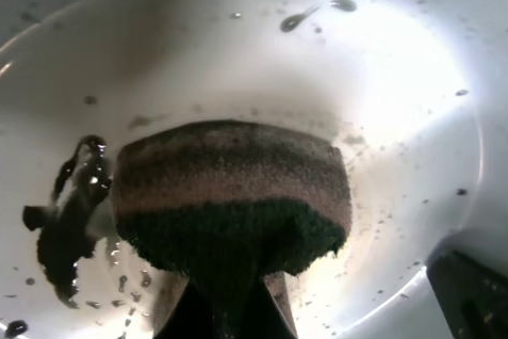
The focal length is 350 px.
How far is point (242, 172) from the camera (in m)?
0.077
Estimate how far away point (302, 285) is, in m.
0.128
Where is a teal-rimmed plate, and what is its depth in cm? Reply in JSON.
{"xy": [415, 95], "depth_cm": 8.6}
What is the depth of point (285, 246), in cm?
7.9
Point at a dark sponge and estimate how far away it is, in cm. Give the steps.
Pixel: (234, 198)
Edge pixels: (216, 122), (249, 288)
Size in pixels = √((249 - 216)² + (288 - 122)²) = 169 px
Actual size ≈ 3.9 cm
Depth = focal length · actual size / size in pixels = 350 · 3.9 / 169 = 8.1 cm
